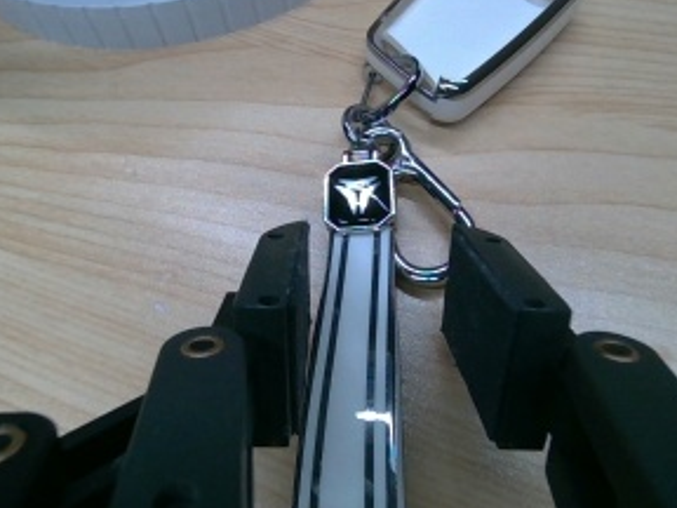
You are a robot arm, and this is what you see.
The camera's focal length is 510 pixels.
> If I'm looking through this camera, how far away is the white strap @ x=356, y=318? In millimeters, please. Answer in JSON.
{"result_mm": 89}
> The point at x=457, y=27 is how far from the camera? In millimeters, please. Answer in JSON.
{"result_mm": 136}
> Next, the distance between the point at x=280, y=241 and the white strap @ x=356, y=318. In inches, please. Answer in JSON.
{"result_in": 0.7}
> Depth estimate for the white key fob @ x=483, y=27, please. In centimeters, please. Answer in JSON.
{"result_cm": 13.5}
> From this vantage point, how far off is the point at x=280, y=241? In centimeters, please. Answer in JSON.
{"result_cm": 9.1}
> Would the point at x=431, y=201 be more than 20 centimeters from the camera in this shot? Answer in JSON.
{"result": false}
